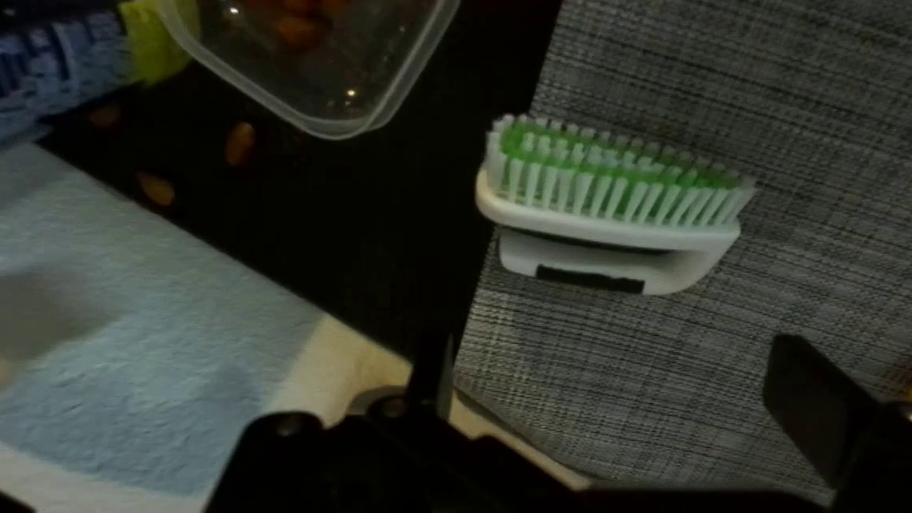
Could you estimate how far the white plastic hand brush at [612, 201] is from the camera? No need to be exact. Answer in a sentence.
The white plastic hand brush at [612, 201] sits 22 cm from the camera.
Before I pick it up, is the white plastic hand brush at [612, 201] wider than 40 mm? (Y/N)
Y
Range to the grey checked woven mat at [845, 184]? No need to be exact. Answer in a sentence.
From where the picture was taken, the grey checked woven mat at [845, 184] is about 24 cm away.
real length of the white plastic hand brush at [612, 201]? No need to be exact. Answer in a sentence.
The actual length of the white plastic hand brush at [612, 201] is close to 10 cm.
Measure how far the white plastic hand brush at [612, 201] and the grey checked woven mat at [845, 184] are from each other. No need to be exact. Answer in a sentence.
distance from the white plastic hand brush at [612, 201] to the grey checked woven mat at [845, 184] is roughly 10 cm
